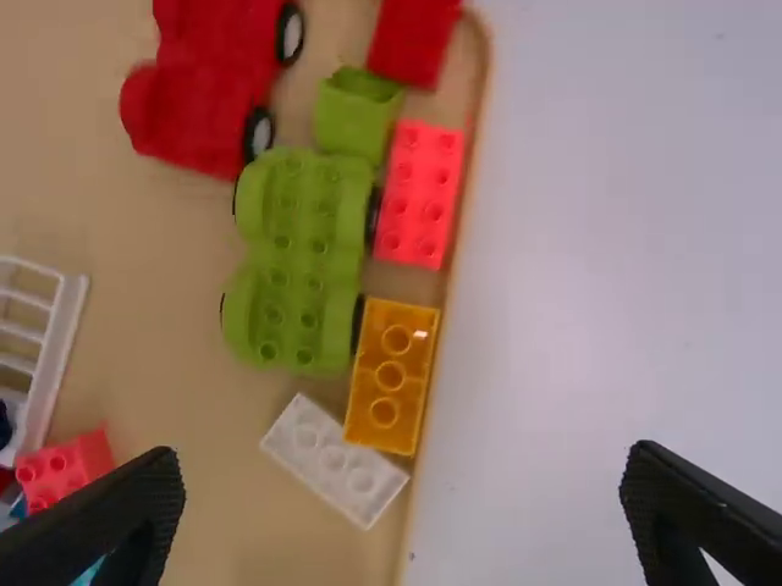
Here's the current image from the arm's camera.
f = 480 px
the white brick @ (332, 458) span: 6.5 cm
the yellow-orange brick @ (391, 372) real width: 3.3 cm
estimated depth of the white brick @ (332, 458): 21.8 cm
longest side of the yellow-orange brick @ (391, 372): 6.4 cm
